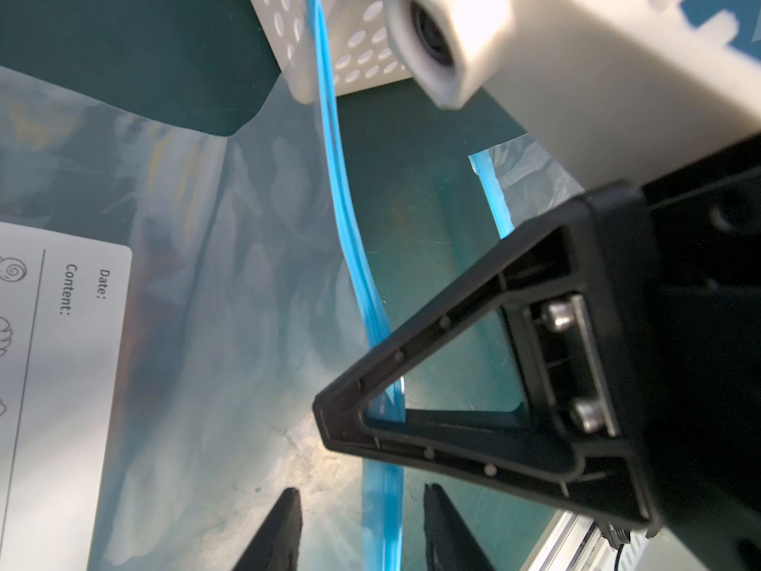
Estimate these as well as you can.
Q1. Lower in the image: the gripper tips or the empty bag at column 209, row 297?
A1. the gripper tips

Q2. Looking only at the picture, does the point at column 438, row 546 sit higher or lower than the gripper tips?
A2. lower

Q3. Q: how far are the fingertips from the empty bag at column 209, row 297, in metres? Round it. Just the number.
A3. 0.12

